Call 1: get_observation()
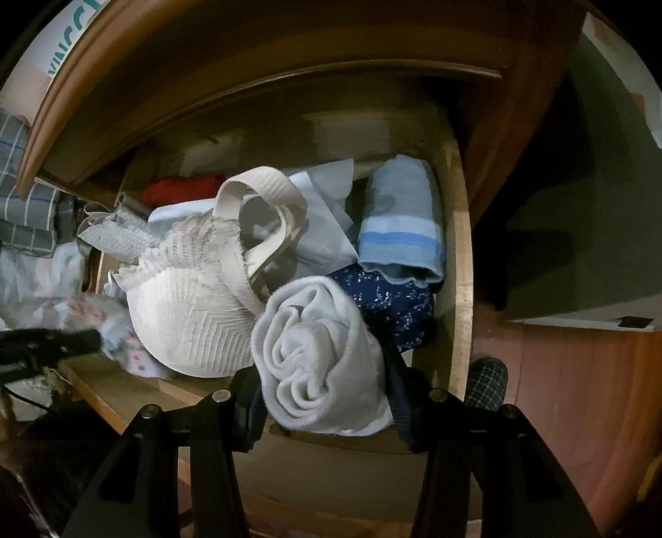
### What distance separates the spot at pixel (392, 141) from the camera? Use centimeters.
21.3cm

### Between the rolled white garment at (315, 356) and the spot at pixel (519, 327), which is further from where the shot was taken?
the spot at pixel (519, 327)

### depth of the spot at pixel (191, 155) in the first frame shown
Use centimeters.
27.8cm

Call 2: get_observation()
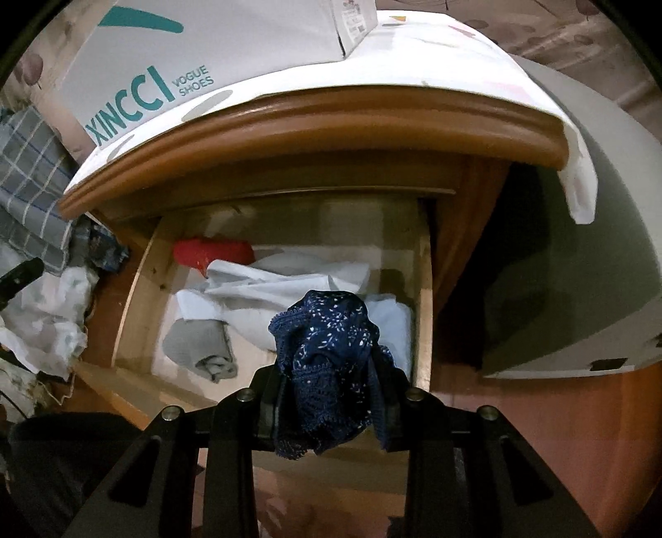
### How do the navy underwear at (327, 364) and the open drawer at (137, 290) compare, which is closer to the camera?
the navy underwear

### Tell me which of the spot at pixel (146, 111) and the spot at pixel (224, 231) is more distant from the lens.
the spot at pixel (224, 231)

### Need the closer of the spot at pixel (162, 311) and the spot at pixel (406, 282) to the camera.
the spot at pixel (406, 282)

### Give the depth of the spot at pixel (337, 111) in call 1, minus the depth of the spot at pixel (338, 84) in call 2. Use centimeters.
14.9cm

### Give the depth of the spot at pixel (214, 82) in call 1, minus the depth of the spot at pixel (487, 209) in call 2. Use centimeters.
-5.7cm

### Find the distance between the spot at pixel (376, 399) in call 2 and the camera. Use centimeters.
7.8cm

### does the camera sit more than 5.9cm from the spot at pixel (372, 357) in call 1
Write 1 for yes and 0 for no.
1

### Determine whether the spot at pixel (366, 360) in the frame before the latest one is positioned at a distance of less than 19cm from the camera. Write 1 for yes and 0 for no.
1

